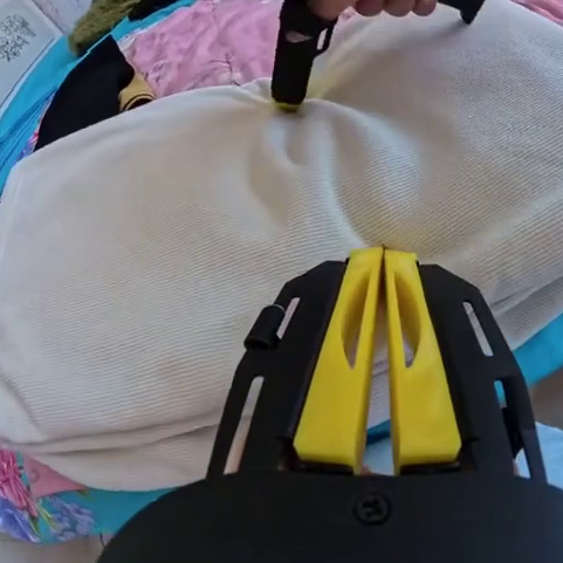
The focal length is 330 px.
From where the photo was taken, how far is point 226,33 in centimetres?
41.0

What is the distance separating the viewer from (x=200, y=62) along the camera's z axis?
1.280 ft

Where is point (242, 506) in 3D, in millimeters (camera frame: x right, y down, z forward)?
(-9, 40, 53)

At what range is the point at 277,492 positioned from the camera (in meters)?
0.054

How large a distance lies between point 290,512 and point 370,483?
1.5 centimetres

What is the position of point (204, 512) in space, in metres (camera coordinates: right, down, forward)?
(-0.017, 0.042, 0.054)

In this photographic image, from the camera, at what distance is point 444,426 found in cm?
6.1

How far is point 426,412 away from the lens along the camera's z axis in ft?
0.212

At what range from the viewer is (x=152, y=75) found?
1.456ft

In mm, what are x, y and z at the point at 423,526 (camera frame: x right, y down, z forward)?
(20, 41, 43)

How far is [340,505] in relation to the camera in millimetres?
50

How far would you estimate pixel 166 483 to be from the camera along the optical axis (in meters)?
0.179

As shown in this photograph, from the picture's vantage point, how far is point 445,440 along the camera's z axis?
0.059 m
